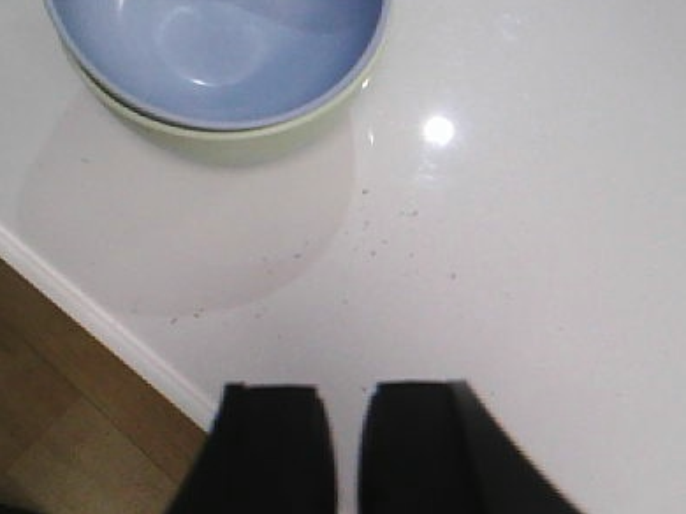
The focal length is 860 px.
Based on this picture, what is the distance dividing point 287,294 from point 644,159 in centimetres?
17.3

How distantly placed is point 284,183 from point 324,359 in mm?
81

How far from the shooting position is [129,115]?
1.060ft

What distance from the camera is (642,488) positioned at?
33.5cm

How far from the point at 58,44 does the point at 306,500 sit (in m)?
0.360

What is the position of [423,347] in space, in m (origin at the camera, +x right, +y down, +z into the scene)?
(0.032, 0.036, 0.351)

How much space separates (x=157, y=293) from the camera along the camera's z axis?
354 millimetres

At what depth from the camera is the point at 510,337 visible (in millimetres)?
355

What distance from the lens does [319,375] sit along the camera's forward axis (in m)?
0.344

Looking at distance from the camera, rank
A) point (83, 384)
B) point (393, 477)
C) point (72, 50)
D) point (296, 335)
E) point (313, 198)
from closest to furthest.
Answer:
1. point (393, 477)
2. point (72, 50)
3. point (296, 335)
4. point (313, 198)
5. point (83, 384)

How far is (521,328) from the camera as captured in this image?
14.07 inches

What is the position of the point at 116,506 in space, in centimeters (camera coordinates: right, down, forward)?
(-29.0, 31.8, 112.9)

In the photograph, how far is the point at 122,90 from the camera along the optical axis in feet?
1.029

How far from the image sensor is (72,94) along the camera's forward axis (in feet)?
1.280

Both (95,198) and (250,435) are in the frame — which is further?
(95,198)

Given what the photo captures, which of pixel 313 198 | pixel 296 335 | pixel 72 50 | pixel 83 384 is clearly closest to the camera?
pixel 72 50

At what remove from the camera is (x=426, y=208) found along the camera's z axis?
1.235ft

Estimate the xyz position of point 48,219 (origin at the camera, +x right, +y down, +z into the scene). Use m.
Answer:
(-0.125, -0.016, 0.365)

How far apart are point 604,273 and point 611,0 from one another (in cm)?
14.9

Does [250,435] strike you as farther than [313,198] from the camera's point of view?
No

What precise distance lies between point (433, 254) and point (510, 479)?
0.917 feet

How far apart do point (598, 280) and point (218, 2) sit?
206 millimetres

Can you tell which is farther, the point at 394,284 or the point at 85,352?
the point at 85,352
